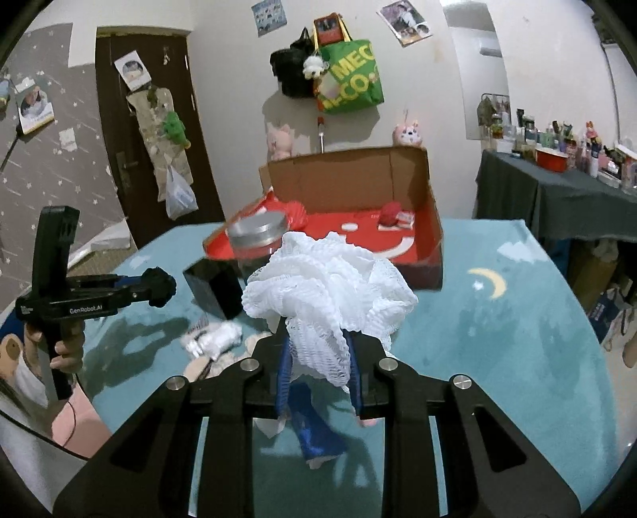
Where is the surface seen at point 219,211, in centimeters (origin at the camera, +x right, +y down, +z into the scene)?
(-77.2, -34.0, 184.6)

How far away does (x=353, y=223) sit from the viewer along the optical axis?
0.48 m

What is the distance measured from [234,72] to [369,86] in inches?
37.87

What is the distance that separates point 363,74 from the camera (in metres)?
0.91

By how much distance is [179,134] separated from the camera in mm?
1266

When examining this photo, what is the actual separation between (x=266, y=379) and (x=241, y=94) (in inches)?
68.60

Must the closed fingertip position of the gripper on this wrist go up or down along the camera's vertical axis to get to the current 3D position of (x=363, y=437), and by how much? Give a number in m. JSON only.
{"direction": "down", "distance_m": 0.102}

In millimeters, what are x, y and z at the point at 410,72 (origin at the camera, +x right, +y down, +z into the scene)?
(493, -954, 963)

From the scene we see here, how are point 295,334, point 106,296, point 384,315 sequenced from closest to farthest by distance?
point 295,334 → point 384,315 → point 106,296

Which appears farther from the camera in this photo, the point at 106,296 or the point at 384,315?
the point at 106,296

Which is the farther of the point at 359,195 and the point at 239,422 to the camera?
the point at 359,195

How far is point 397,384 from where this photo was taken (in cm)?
6.5

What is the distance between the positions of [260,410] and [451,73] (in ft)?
4.83

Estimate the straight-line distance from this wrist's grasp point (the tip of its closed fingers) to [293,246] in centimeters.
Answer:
4.5

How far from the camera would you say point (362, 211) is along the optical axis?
1.720 feet

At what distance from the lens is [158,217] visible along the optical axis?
4.251ft

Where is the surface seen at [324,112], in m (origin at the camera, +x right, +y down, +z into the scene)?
(0.045, -0.808, 1.243)

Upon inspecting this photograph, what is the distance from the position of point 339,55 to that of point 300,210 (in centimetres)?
95.6

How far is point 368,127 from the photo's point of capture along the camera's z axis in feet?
3.97

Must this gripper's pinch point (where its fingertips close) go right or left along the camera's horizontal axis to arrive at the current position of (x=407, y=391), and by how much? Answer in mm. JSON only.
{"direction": "right", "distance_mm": 26}

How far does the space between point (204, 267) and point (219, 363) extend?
0.458 ft

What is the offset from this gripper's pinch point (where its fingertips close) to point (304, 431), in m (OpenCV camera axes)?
(-0.009, 0.091, 0.014)

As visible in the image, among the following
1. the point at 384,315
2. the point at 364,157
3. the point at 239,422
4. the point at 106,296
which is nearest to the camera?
the point at 239,422

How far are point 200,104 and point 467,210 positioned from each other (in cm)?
197.3

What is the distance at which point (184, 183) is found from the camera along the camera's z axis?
132.3cm

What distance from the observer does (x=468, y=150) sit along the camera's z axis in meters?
1.06
